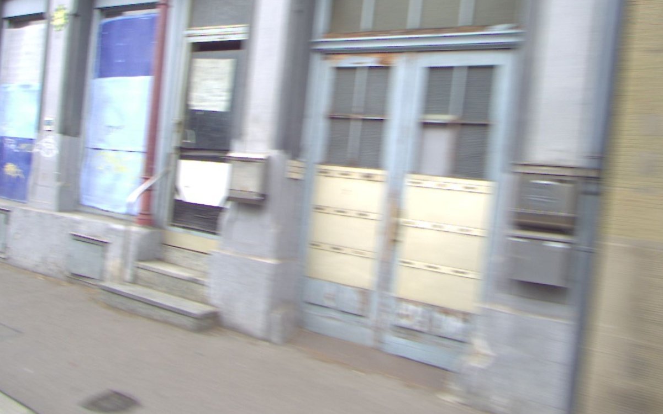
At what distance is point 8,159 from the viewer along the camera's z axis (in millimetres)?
7207

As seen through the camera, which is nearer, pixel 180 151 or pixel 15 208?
pixel 180 151

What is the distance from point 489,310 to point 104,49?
526cm

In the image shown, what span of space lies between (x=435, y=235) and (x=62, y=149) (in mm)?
4522

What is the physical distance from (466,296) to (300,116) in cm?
201

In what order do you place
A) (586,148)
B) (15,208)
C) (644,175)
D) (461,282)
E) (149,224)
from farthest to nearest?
1. (15,208)
2. (149,224)
3. (461,282)
4. (586,148)
5. (644,175)

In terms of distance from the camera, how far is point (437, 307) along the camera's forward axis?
13.8ft

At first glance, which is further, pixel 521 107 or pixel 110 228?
pixel 110 228

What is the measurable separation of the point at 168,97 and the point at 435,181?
3.07 meters

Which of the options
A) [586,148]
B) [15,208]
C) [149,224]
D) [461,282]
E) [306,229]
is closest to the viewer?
[586,148]

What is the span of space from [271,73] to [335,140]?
2.59 ft

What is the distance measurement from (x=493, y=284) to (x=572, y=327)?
65 centimetres

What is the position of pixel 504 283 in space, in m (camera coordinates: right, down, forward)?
(1.16, 0.49, 3.63)

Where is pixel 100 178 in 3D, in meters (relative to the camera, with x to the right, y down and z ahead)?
(-2.66, -0.32, 6.32)

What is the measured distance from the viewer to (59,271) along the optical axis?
19.9ft

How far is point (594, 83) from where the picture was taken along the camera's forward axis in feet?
11.3

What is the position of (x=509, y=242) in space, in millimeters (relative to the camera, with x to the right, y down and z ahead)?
(1190, 227, 3641)

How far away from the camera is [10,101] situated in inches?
287

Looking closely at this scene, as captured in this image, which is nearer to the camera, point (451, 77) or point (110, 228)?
point (451, 77)

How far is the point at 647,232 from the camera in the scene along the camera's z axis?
3.08m

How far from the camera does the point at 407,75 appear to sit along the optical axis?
441 cm

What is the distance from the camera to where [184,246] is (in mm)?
5585

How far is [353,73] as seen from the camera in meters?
4.78
